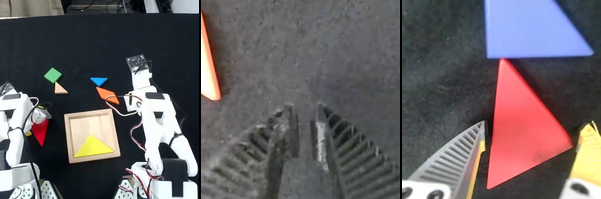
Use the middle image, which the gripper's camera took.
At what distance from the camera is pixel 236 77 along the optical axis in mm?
147

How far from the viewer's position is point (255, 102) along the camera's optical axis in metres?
0.149

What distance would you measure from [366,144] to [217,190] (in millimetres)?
42

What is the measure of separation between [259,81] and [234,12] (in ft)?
0.093

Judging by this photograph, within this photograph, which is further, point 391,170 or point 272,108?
point 272,108

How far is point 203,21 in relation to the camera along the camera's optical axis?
14.4 cm

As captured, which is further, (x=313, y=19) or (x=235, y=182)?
(x=313, y=19)

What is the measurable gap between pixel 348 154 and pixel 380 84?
0.052 meters

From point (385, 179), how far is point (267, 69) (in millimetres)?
71

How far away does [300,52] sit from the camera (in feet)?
0.479

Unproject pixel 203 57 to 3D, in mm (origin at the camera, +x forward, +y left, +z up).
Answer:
(139, 36, 16)

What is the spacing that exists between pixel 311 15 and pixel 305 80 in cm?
2.6

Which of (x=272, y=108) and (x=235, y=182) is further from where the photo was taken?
(x=272, y=108)

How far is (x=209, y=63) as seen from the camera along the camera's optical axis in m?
0.141

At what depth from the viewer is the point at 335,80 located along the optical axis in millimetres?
148

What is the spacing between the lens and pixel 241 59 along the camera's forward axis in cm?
14.6

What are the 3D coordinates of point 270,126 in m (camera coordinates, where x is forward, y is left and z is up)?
(0.119, 0.009, -0.009)

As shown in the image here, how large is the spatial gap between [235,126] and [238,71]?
2.2 centimetres

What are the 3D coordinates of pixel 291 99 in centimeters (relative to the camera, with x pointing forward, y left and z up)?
(14.9, 0.4, 0.0)

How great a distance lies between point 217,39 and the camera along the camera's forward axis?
5.71 inches

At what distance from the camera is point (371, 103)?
0.150 m
